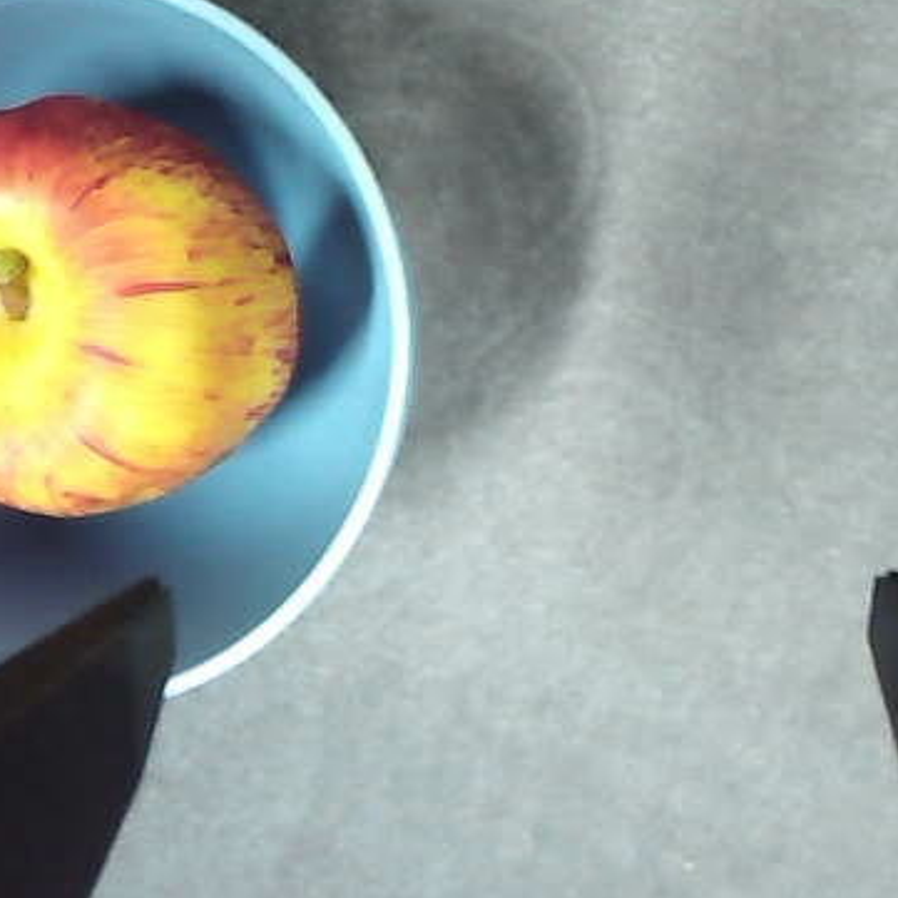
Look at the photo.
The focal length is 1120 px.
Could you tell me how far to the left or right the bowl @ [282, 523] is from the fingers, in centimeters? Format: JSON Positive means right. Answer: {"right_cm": -4.5}
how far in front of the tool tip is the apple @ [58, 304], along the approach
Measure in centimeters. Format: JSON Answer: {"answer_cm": 6.2}
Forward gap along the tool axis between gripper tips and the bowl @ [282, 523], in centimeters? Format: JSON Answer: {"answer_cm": 7.7}
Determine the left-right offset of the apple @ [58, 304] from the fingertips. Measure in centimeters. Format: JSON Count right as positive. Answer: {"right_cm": -7.3}
